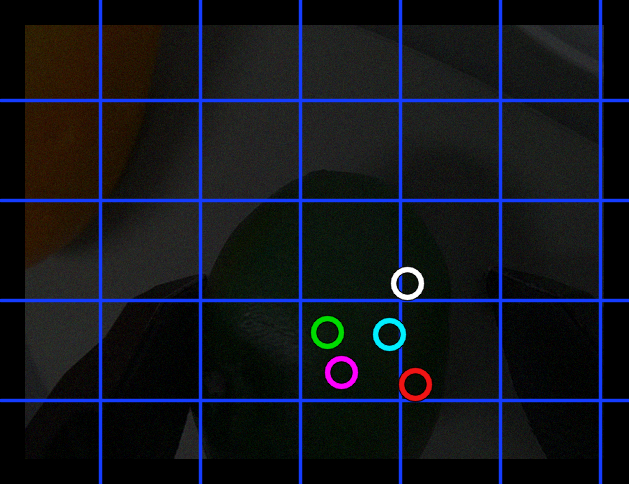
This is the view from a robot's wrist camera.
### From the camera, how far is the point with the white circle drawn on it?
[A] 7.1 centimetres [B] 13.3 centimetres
[A]

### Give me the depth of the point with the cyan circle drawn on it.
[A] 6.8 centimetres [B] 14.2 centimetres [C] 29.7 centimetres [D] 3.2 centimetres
[A]

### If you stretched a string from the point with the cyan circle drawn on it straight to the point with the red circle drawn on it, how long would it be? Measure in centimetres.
1.0 centimetres

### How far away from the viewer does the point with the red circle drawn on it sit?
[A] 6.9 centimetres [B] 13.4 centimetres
[A]

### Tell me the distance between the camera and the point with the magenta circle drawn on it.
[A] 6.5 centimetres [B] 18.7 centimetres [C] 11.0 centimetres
[A]

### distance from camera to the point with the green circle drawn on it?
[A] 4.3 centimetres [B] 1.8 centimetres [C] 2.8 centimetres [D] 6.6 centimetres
[D]

